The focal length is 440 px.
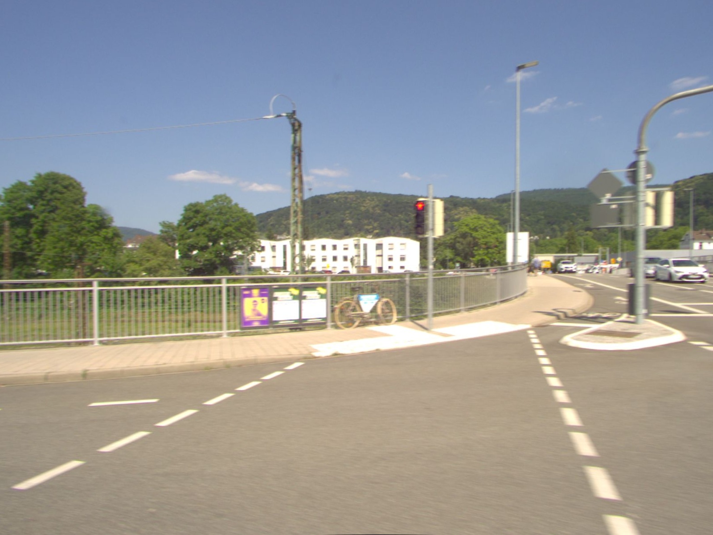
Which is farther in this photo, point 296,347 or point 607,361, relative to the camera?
point 296,347

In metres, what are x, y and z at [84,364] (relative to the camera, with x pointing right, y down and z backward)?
(-4.39, 1.50, -7.24)

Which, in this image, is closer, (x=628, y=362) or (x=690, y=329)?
(x=628, y=362)

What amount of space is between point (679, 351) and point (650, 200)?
4286 millimetres

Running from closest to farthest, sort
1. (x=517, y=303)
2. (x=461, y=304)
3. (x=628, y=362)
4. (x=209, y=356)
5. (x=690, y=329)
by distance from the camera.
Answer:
(x=628, y=362) → (x=209, y=356) → (x=690, y=329) → (x=461, y=304) → (x=517, y=303)

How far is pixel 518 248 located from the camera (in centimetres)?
1783

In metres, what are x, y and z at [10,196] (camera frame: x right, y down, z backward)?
(-61.87, -12.22, -81.63)

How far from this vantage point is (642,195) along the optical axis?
10104mm

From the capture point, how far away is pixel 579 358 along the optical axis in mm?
7146

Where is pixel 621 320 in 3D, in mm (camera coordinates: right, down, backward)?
(7019, 1355, -11233)

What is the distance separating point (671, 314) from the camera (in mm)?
12843

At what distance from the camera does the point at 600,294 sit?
2014 centimetres

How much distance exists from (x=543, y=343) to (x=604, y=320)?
4.65 metres

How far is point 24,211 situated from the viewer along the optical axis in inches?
3229

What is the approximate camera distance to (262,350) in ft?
26.8

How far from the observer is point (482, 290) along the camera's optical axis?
14.4 metres

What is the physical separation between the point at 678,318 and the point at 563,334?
514 centimetres

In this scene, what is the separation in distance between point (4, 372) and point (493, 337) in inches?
355

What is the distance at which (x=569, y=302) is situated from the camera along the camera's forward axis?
15832 mm

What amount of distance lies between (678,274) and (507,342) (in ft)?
72.9

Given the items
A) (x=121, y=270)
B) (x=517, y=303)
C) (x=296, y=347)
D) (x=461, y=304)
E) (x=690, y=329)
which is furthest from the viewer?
(x=121, y=270)

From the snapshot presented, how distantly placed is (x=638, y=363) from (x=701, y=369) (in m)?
0.79

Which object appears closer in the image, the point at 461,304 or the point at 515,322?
the point at 515,322
